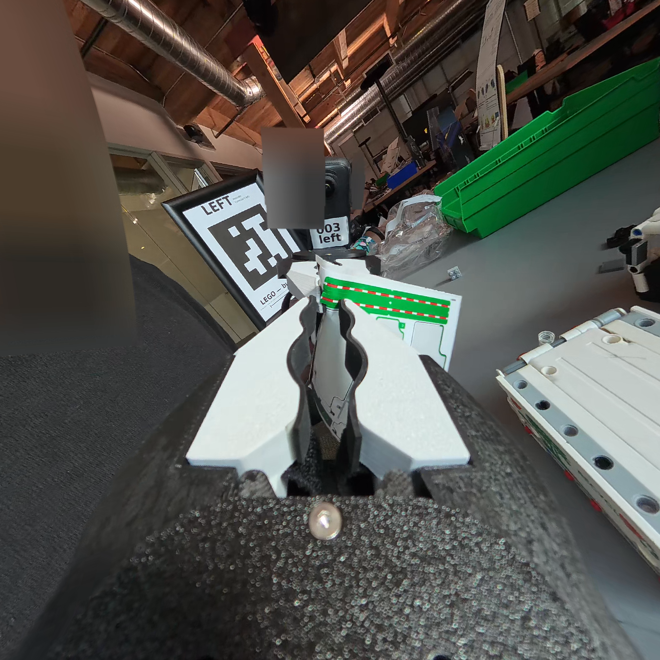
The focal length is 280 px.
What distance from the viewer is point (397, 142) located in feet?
9.669

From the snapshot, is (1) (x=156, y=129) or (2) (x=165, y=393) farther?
(1) (x=156, y=129)

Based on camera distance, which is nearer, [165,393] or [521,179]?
[165,393]

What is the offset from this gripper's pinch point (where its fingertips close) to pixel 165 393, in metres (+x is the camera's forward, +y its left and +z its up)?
(0.089, 0.143, -0.071)

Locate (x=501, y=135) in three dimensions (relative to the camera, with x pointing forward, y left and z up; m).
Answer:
(0.958, -0.594, 0.673)

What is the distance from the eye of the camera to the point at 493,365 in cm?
26.1

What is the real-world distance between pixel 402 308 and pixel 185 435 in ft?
0.380

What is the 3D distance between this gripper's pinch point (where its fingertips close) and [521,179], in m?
0.491

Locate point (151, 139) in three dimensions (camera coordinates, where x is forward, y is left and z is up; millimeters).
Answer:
(2864, 1851, 1968)

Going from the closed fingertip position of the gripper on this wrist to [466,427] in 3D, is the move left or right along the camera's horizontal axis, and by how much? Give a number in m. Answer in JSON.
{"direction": "right", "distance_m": 0.036}

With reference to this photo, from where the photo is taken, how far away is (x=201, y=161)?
11.671ft

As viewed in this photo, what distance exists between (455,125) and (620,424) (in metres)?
1.504

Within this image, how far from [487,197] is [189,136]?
444.2 cm

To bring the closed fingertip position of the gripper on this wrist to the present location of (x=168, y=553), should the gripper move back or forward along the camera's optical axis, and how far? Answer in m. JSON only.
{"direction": "back", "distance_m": 0.107}

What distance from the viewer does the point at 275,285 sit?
24.78 inches

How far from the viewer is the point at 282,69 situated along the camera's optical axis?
3.208 m

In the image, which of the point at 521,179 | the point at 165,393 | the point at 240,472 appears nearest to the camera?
the point at 240,472

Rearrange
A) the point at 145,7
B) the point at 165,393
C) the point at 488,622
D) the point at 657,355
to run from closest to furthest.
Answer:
the point at 488,622, the point at 657,355, the point at 165,393, the point at 145,7

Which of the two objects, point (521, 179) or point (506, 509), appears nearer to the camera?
point (506, 509)

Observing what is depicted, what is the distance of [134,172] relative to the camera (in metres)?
3.003

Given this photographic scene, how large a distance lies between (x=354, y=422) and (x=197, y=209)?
1.965ft

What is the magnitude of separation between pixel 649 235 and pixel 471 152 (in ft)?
4.496

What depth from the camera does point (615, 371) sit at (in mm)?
132

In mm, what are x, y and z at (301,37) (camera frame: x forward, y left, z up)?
(3078, 315, 3250)

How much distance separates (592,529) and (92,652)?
0.201 m

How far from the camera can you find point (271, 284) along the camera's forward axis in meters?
0.622

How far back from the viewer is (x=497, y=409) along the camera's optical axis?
0.221 m
